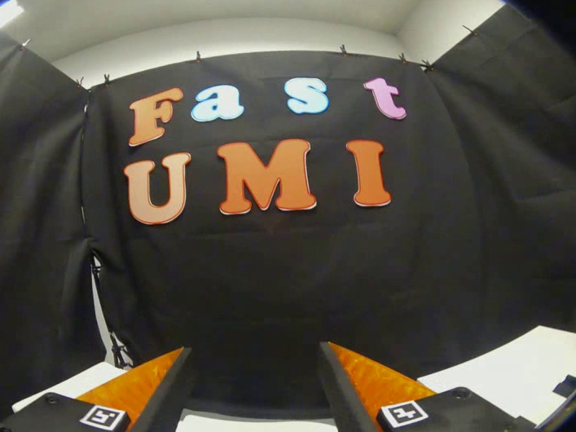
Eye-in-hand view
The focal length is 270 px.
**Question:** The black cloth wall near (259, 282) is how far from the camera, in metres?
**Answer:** About 1.035 metres from the camera.

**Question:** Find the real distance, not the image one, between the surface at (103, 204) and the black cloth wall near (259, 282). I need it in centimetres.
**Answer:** approx 86.3 centimetres

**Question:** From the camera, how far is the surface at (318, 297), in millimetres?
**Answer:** 1027 millimetres or so.

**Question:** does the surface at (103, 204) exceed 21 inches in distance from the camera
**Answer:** yes

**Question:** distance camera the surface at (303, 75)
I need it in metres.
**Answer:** The camera is 1.159 metres from the surface at (303, 75).

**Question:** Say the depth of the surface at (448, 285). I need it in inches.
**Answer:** 40.5 inches.

